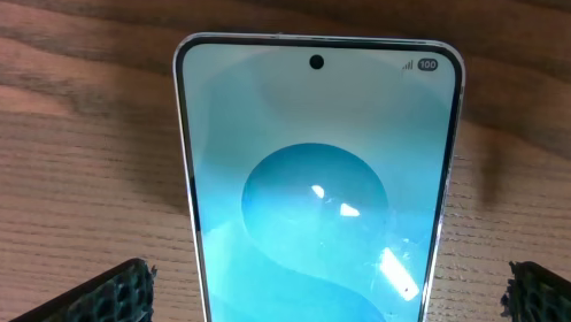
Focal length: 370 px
Question: What depth does the camera see the phone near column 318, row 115 at (inches)? A rough figure will do. Spell it out.
Answer: four inches

Question: wrist cam says up or down from the gripper axis for the phone?
Answer: up

